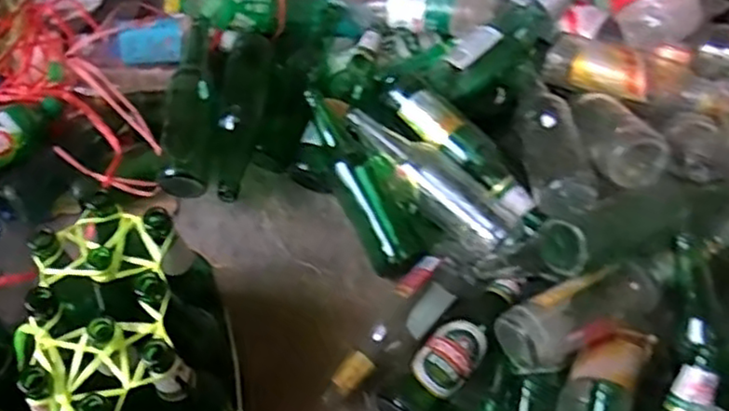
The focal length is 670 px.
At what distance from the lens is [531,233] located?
0.809m

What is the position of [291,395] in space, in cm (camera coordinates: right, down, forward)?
(-9.4, 24.2, 83.2)

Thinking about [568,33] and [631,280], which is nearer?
[631,280]

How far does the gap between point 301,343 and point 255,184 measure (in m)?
0.230

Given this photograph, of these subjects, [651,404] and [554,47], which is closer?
[651,404]

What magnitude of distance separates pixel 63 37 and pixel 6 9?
0.304ft

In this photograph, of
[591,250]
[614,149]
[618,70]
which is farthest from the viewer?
[618,70]

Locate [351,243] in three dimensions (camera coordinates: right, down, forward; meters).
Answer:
(-0.022, 0.053, 0.906)

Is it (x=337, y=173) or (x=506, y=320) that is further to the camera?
(x=337, y=173)

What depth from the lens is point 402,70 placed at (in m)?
0.975

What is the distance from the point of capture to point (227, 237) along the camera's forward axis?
897 millimetres

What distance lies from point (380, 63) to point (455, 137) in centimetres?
18.2

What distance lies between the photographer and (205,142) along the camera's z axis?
86.0 centimetres

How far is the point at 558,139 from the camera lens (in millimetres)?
907

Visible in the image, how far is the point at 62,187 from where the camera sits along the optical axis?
87.4 cm

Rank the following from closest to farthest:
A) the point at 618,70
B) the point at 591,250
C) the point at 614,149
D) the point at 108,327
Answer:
the point at 108,327 < the point at 591,250 < the point at 614,149 < the point at 618,70

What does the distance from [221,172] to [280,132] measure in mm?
137

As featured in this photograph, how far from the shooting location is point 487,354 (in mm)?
774

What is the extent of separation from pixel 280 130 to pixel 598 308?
47.4 cm

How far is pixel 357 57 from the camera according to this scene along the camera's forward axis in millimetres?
981

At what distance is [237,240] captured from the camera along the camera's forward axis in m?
0.896

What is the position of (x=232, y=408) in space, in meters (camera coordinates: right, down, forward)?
(-0.132, 0.202, 0.640)

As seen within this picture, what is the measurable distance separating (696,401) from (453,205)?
31.8 cm
